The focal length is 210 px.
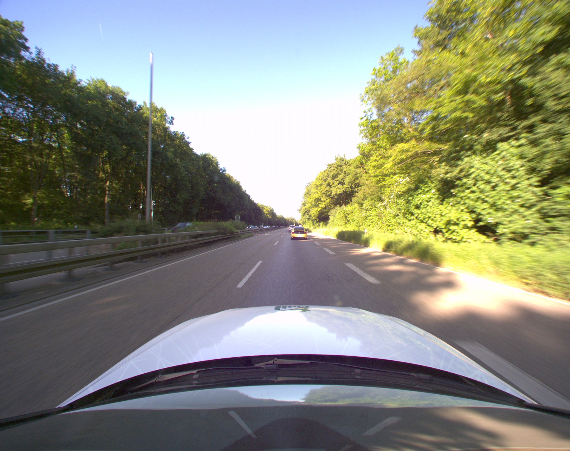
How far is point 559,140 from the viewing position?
251 inches

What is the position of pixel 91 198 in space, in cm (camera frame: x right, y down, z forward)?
(-2486, -316, 2679)

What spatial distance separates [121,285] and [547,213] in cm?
1377

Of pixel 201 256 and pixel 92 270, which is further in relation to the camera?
pixel 201 256

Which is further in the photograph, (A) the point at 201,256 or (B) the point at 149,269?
(A) the point at 201,256

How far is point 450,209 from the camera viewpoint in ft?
37.7

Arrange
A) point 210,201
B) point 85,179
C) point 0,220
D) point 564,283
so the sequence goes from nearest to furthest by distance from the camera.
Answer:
point 564,283
point 0,220
point 85,179
point 210,201

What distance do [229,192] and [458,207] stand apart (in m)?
57.0

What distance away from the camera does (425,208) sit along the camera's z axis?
13.7 m

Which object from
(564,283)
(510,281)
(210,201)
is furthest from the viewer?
(210,201)

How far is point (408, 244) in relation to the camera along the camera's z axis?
10551 mm

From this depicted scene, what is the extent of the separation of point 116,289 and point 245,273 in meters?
3.24

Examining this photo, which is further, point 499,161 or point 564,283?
point 499,161

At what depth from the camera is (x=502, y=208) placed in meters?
8.96

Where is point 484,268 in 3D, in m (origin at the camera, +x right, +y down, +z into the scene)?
(5.78, 1.28, 6.30)

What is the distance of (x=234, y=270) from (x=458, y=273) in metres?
7.26

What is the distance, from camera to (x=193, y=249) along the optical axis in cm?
1285

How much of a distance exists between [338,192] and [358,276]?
38908mm

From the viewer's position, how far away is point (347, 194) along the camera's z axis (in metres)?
47.5

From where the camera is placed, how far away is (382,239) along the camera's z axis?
1373 cm

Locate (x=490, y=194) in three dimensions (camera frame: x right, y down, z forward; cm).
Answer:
(887, -128, 940)

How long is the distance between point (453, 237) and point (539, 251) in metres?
6.50

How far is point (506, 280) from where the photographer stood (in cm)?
562
